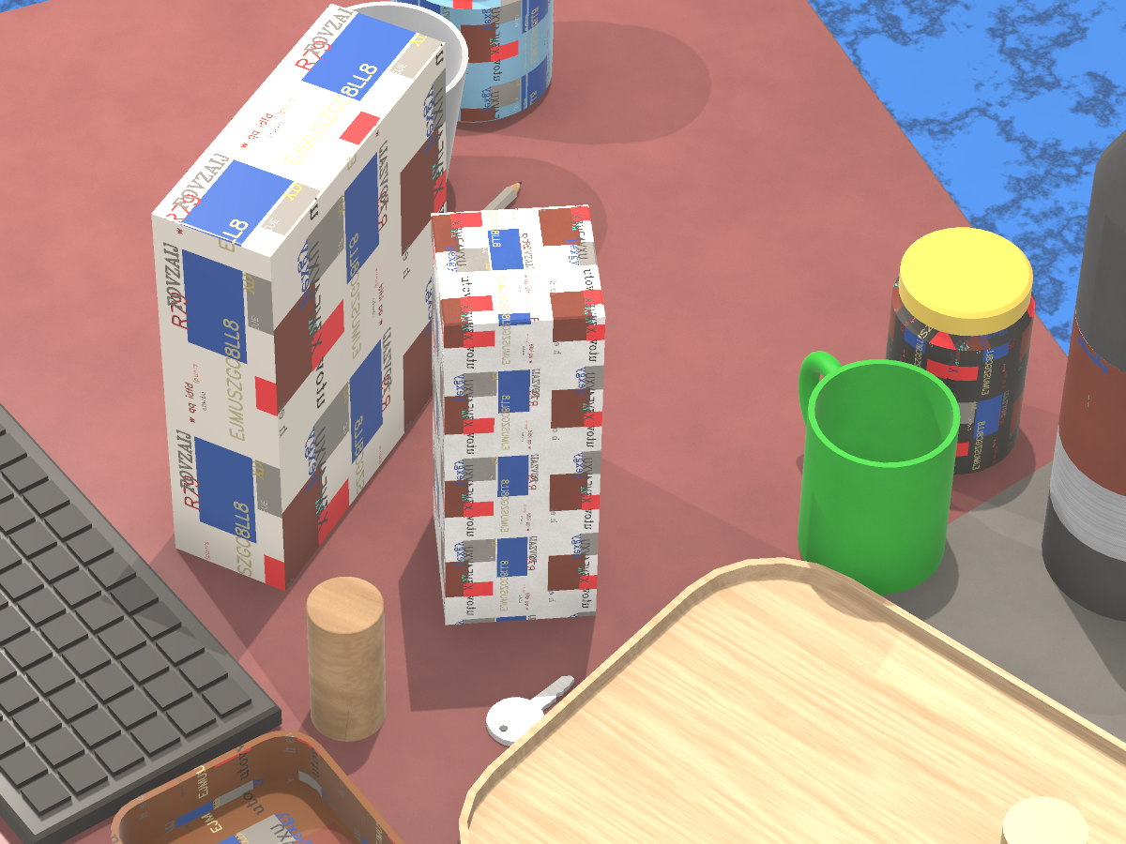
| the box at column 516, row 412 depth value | 1.85 m |
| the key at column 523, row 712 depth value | 1.90 m |
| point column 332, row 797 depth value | 1.86 m |
